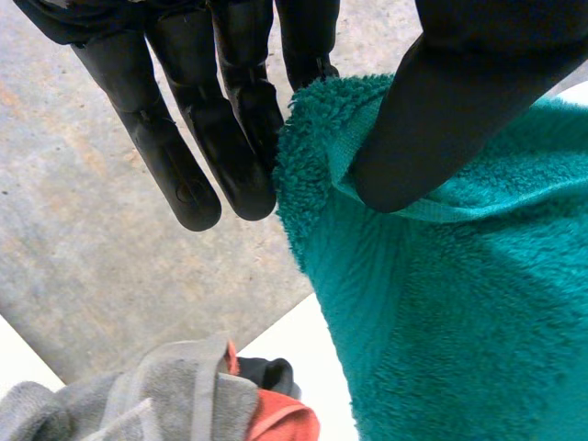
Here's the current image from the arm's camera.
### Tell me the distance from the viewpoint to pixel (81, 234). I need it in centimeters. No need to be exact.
62 cm

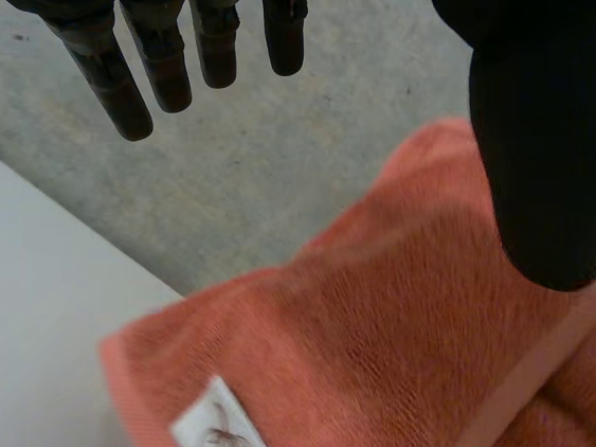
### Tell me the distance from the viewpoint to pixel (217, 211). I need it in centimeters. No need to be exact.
50 cm

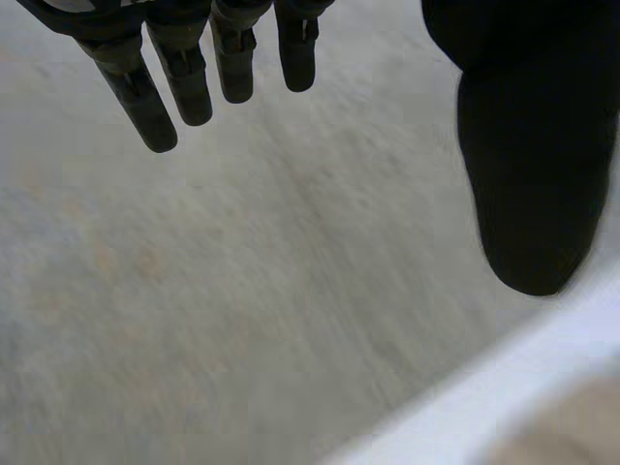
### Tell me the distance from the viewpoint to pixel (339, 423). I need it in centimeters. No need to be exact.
58 cm

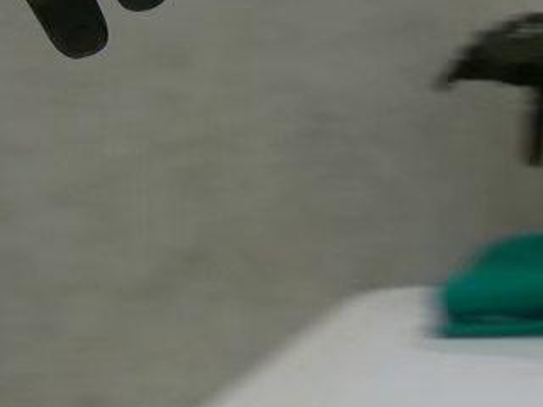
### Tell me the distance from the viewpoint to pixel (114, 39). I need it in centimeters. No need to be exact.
79 cm

